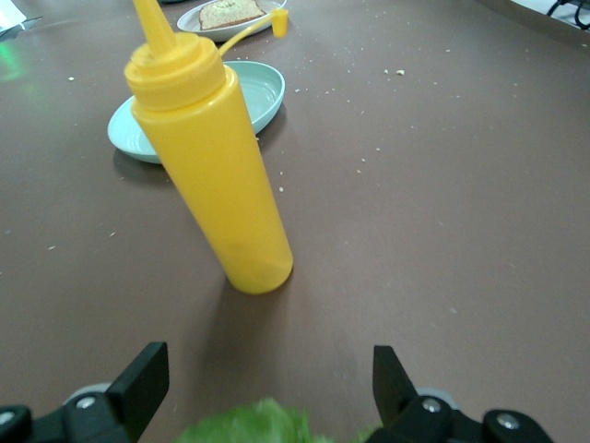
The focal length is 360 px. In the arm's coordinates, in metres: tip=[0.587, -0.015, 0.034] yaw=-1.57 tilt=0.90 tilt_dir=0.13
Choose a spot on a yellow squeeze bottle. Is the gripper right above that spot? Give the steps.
Yellow squeeze bottle: at (189, 110)
Spot straight below the gripper: (290, 384)
Gap right in the picture ~ -0.015 m
Gap up in the picture ~ 0.057 m
Picture right, in the arm's axes = (cos(yaw), sin(yaw)) = (cos(-1.57), sin(-1.57)) = (0.001, -1.000)
Picture up, in the arm's axes = (-sin(yaw), cos(yaw)) = (1.000, 0.001)
Move = gap right * picture right + gap up * picture up = -0.015 * (0.001, -1.000) + 0.057 * (1.000, 0.001) = (0.057, 0.015) m
Target = tip + move = (0.587, -0.015) + (0.057, 0.015) = (0.644, 0.000) m
Distance to move = sqrt(0.057**2 + 0.015**2) = 0.059 m
Lined up (within 0.02 m)? 0.059 >= 0.02, so no
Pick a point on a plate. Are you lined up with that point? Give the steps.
Plate: at (261, 80)
Spot straight below the gripper: (290, 384)
Gap right in the picture ~ -0.031 m
Gap up in the picture ~ 0.349 m
Picture right, in the arm's axes = (cos(yaw), sin(yaw)) = (cos(-1.57), sin(-1.57)) = (0.001, -1.000)
Picture up, in the arm's axes = (-sin(yaw), cos(yaw)) = (1.000, 0.001)
Move = gap right * picture right + gap up * picture up = -0.031 * (0.001, -1.000) + 0.349 * (1.000, 0.001) = (0.349, 0.031) m
Target = tip + move = (0.587, -0.015) + (0.349, 0.031) = (0.936, 0.016) m
Distance to move = sqrt(0.349**2 + 0.031**2) = 0.350 m
Lined up (within 0.02 m)? 0.350 >= 0.02, so no
